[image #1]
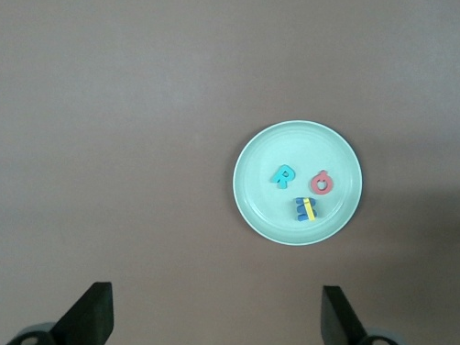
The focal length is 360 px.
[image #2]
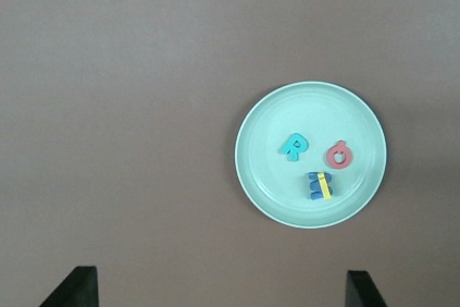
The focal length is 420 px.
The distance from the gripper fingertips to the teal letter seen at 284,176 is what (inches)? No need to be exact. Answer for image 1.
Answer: 16
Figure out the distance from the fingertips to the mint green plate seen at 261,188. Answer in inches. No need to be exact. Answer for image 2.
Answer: 17
